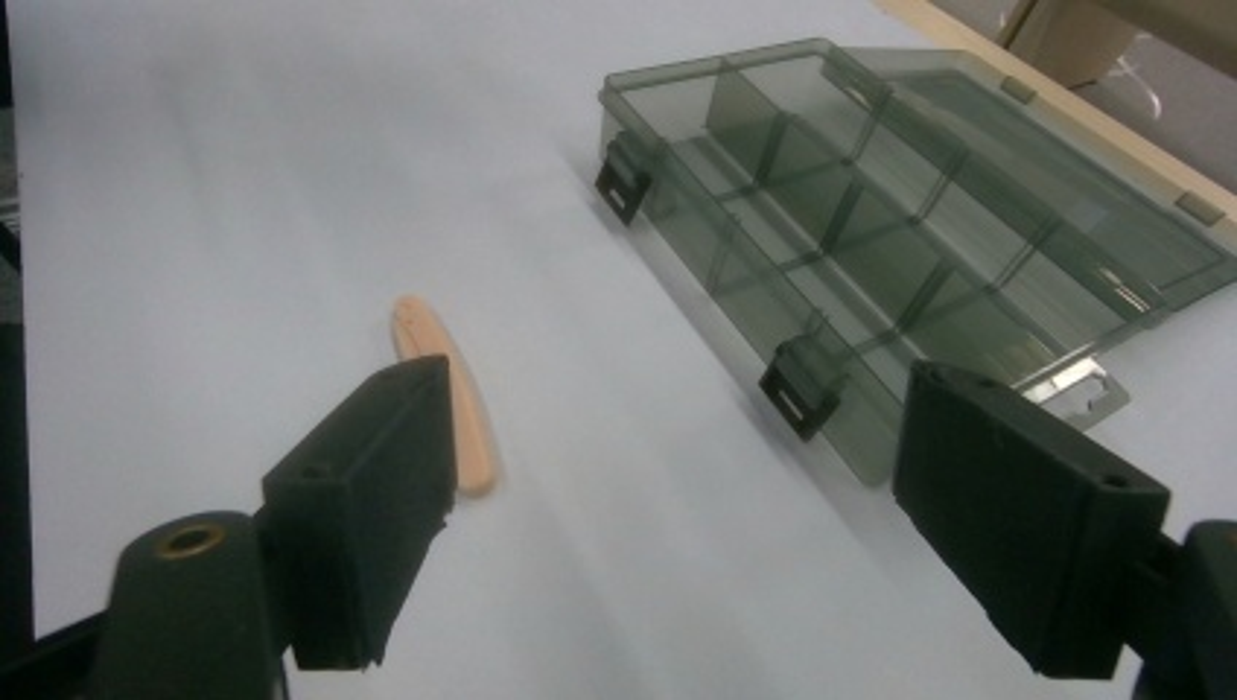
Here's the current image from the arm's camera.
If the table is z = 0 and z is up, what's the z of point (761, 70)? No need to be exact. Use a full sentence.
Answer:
Point (761, 70) is 0.03 metres above the table.
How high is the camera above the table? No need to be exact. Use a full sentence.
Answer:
The lens's height over the table is 0.19 metres.
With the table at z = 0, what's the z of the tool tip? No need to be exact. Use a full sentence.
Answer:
The tool tip's height over the table is 0.10 metres.
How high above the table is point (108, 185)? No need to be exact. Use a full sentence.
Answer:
Relative to the table, the height of point (108, 185) is 0.00 metres.
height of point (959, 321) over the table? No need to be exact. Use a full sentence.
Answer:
Measured up from the table, point (959, 321) is at 0.02 metres.
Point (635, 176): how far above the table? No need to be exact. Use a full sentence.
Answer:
Measured up from the table, point (635, 176) is at 0.03 metres.
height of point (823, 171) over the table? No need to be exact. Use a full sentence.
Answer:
Measured up from the table, point (823, 171) is at 0.03 metres.
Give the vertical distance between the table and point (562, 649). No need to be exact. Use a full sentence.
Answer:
Point (562, 649) is 0.00 metres above the table.
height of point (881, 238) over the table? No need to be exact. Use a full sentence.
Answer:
Measured up from the table, point (881, 238) is at 0.03 metres.
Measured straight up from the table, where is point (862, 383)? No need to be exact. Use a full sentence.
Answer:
Point (862, 383) is 0.04 metres above the table.
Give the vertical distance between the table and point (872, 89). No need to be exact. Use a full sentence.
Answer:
Measured up from the table, point (872, 89) is at 0.03 metres.
